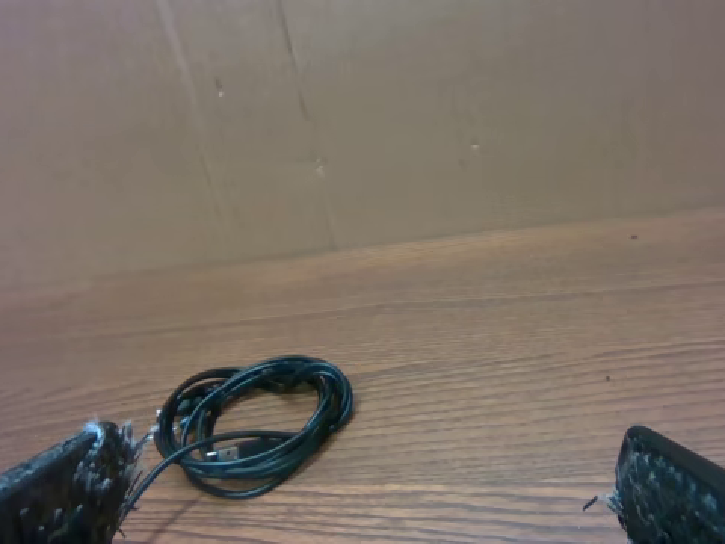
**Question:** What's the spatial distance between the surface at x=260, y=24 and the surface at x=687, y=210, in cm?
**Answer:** About 54.0 centimeters apart.

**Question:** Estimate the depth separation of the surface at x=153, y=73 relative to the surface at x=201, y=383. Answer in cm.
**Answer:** The surface at x=153, y=73 is farther by 15.8 centimeters.

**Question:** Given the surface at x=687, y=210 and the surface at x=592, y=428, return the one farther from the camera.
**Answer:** My answer is the surface at x=687, y=210.

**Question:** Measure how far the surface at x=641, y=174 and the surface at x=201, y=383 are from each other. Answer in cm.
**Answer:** I'd say 52.9 centimeters.

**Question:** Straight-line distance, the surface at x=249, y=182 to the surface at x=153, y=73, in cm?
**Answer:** Close to 16.9 centimeters.

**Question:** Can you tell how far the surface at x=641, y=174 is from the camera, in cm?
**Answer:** It's about 55.9 centimeters away.

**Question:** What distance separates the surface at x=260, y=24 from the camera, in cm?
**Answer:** The depth is 55.2 centimeters.

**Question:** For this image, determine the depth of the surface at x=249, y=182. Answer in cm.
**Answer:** I'd say 64.1 centimeters.

